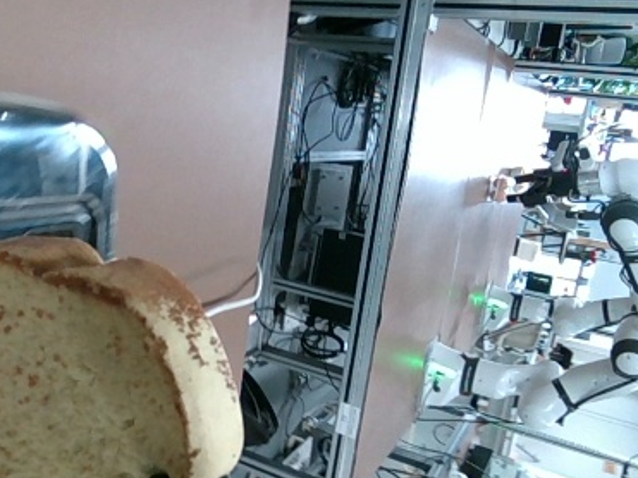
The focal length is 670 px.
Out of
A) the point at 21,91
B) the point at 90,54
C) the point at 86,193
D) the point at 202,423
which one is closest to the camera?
the point at 202,423

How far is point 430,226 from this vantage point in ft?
5.822

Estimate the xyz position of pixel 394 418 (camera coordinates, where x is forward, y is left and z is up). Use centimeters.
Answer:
(185.6, -20.4, -49.7)

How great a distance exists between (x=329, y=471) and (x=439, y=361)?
628mm

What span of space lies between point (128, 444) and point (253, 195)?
0.717 m

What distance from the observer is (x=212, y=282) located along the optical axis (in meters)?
0.798

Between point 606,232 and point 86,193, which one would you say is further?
point 606,232

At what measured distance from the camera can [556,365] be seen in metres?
2.012

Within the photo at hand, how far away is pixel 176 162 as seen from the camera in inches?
27.00

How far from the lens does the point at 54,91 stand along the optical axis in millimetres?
513

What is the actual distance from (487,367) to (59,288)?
2.033 m

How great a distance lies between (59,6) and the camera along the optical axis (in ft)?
1.649

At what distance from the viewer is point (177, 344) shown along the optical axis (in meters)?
0.138

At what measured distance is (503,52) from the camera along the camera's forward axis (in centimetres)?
219.2

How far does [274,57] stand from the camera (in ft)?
2.738

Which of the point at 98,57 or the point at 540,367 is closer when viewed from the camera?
the point at 98,57

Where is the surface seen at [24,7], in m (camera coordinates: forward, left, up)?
(0.473, 0.217, 0.171)

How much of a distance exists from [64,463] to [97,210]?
19.0 cm

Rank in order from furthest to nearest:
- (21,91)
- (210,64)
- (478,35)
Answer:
1. (478,35)
2. (210,64)
3. (21,91)

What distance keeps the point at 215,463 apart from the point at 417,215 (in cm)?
150.9

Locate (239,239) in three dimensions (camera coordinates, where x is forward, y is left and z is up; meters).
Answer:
(0.842, 0.102, -0.001)

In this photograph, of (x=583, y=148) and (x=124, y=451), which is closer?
(x=124, y=451)

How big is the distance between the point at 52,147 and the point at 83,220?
0.045 m
